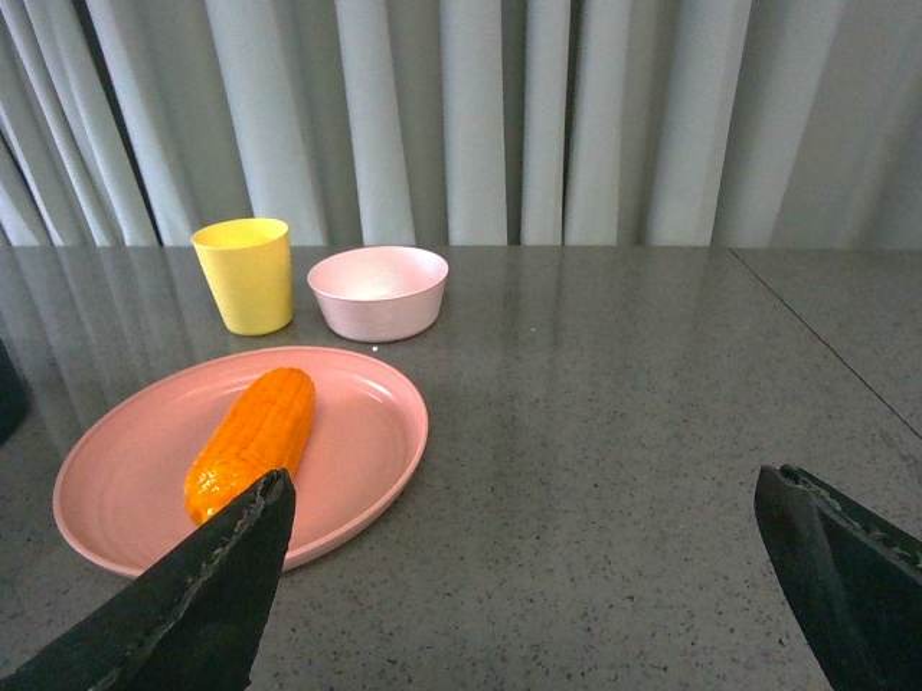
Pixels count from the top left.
**What is the real-world size of the yellow cup at its longest? (in centimetres)**
It's about 10.3 cm long.

**Let's figure out how wide the yellow cup is. (in centimetres)**
Somewhere near 6.6 cm.

**how far away is the yellow cup from the camera in this shot
(in centimetres)**
Approximately 44.7 cm.

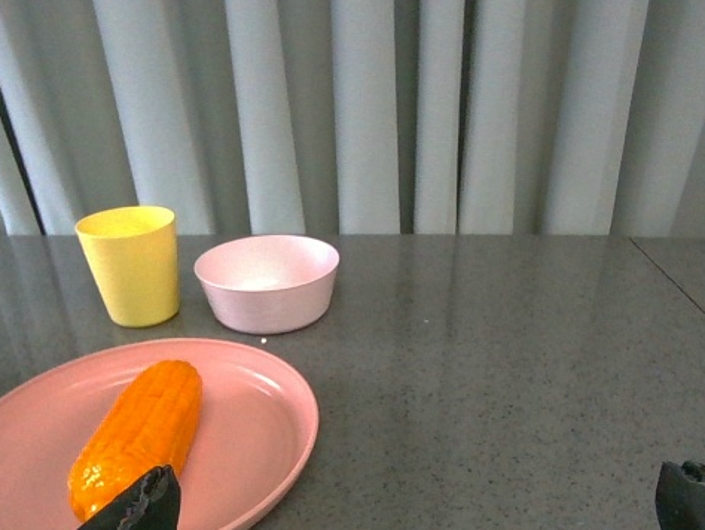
**how far away is the corn from the camera in this shot
(in centimetres)**
Approximately 30.0 cm.

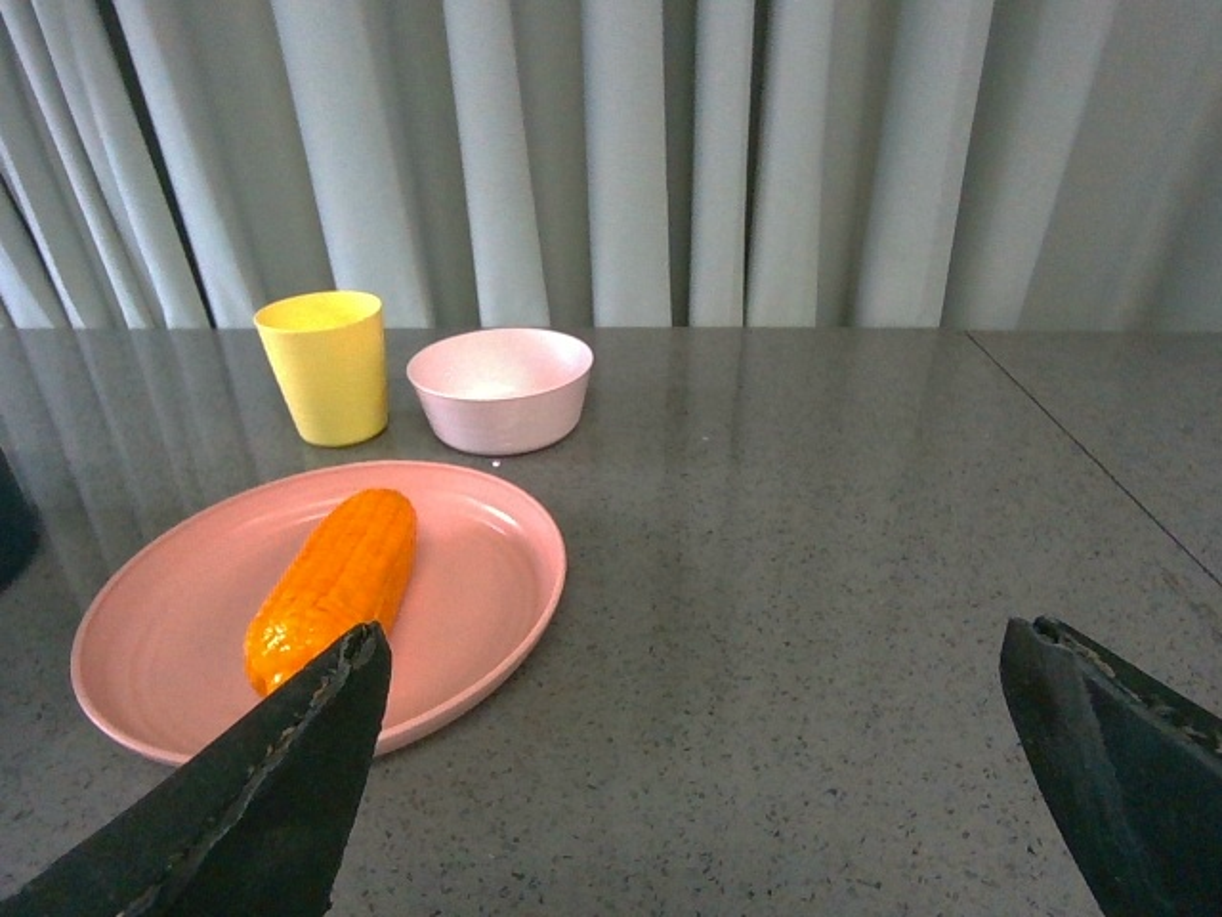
**how far away is the small pink bowl from the camera in this shot
(in centimetres)**
Approximately 45.4 cm.

